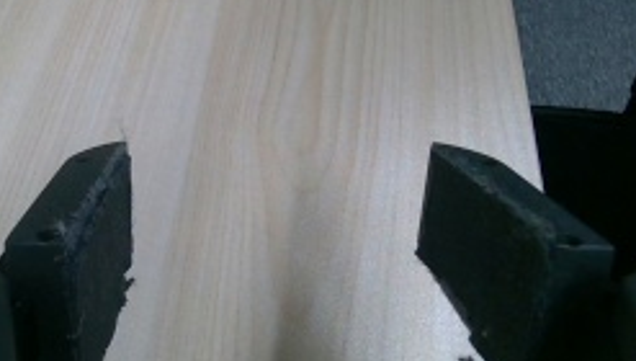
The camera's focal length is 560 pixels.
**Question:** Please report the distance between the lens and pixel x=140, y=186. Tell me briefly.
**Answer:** Close to 0.165 m.

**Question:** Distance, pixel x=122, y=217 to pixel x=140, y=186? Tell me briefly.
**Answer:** About 0.074 m.

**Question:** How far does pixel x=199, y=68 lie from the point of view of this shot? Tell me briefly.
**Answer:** Maybe 0.189 m.

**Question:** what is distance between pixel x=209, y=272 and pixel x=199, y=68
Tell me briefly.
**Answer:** Close to 0.074 m.

